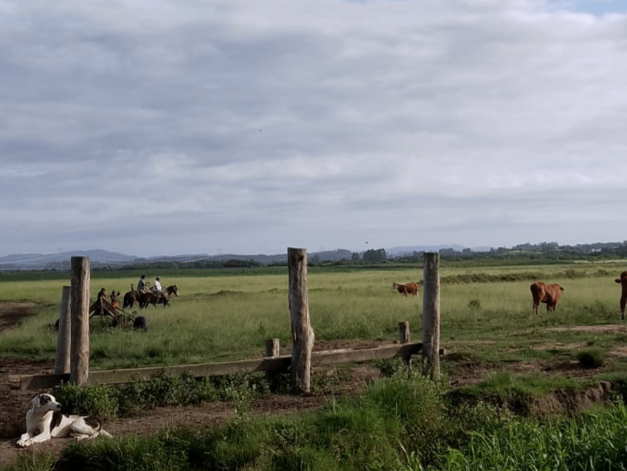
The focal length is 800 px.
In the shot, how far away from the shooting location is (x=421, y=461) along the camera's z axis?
8959 mm

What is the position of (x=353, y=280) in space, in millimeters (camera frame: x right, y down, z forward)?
(2886, 3197, 56188)

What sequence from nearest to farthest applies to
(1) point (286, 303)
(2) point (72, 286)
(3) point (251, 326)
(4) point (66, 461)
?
(4) point (66, 461) < (2) point (72, 286) < (3) point (251, 326) < (1) point (286, 303)

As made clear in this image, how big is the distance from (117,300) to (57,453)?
19450mm

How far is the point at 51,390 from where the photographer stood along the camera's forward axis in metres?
10.2

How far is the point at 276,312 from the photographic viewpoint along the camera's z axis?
24.7 m

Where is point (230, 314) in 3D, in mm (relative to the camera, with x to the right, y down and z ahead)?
(-2420, 2358, 24103)

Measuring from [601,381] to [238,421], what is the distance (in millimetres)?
5294

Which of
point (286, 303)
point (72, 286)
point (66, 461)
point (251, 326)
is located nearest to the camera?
point (66, 461)

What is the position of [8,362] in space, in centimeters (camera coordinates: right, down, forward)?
(-603, 255, 1663)

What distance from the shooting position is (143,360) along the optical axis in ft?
51.1

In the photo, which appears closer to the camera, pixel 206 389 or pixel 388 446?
pixel 388 446

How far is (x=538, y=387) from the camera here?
34.8ft

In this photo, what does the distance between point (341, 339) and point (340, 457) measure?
8461mm

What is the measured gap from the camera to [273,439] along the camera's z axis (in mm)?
8680

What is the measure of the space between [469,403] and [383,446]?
1815 millimetres

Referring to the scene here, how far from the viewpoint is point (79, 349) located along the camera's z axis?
409 inches

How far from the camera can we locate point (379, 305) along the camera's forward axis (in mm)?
26443

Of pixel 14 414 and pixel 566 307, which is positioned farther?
pixel 566 307

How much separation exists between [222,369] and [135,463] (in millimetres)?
2705

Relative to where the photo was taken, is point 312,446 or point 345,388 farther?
point 345,388

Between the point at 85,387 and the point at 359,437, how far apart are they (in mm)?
3592

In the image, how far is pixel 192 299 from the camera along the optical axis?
35497mm
